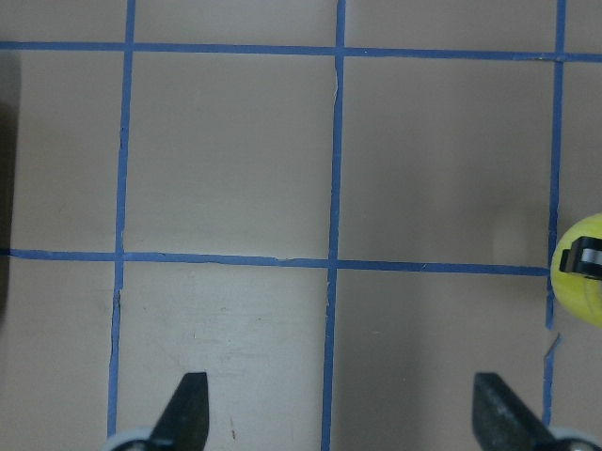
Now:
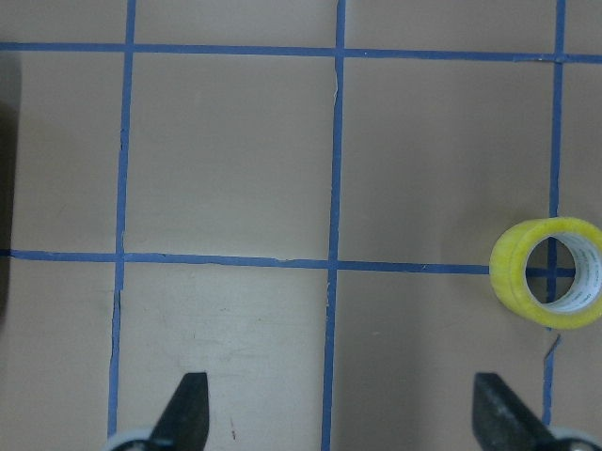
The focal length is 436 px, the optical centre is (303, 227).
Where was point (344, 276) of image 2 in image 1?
[344, 275]
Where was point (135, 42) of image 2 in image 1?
[135, 41]
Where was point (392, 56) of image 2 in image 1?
[392, 55]
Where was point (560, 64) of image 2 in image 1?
[560, 63]
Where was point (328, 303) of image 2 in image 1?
[328, 302]
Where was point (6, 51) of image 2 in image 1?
[5, 50]
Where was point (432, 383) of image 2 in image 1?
[432, 383]
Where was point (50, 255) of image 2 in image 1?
[49, 254]
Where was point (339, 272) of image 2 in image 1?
[339, 271]
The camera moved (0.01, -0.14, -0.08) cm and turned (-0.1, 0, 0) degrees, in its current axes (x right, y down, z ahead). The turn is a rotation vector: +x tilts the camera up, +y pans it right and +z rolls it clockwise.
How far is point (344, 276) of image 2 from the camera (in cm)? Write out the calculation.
Match in image 1: (344, 275)
Lens distortion: small
With the camera's turn undone = (344, 275) rotated by (0.1, 0, 0) degrees = (344, 274)
Parallax in y = 274 - 276 = -2 px, too small to triangulate
Estimated depth ≈ 48.5 cm
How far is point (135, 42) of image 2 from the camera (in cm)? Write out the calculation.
Match in image 1: (135, 41)
Lens distortion: small
With the camera's turn undone = (135, 41) rotated by (0.1, 0, 0) degrees = (135, 40)
Parallax in y = 40 - 42 = -2 px, too small to triangulate
Estimated depth ≈ 49.5 cm
